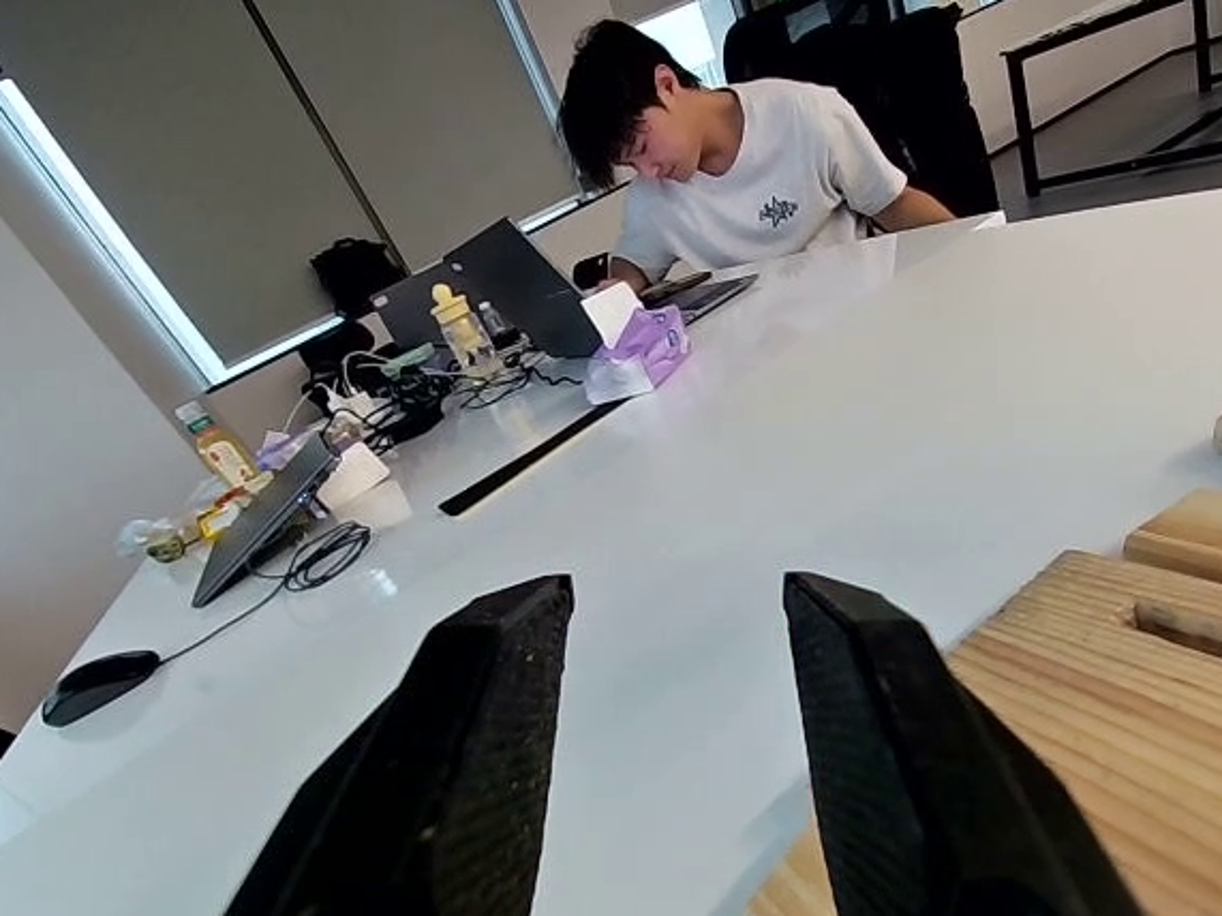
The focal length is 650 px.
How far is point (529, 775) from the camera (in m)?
0.078
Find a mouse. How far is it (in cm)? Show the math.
Location: (103, 679)
Endpoints: (40, 714), (152, 651)
Size in the image = √((152 − 40)² + (714 − 651)²) = 129 px
Physical size ≈ 11.9 cm
Depth = focal length × physical size / size in the image = 650 × 11.9 / 129 = 60.0 cm
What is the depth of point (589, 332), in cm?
87.9
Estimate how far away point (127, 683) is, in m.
0.613
